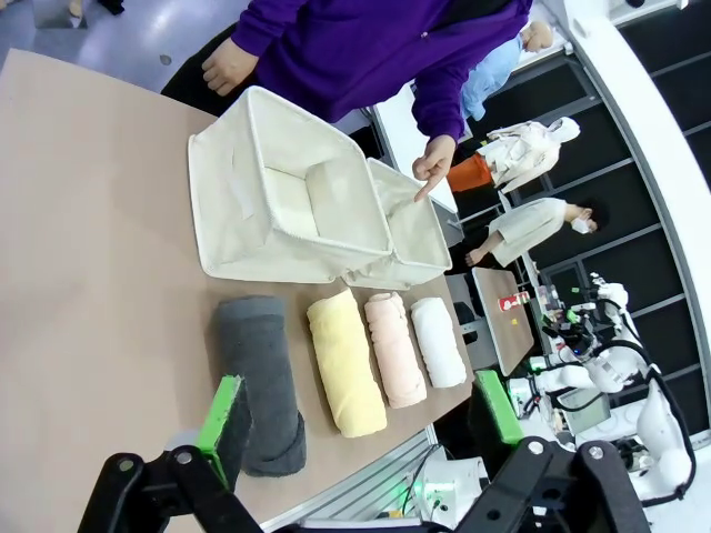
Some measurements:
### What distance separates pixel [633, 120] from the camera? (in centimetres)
322.3

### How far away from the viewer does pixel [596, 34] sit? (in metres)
3.367

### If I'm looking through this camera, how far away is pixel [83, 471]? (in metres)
0.273

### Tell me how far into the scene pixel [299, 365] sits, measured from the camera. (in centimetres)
57.1

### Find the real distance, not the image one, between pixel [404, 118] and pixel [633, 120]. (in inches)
125.9

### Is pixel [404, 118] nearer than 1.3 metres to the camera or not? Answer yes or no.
No

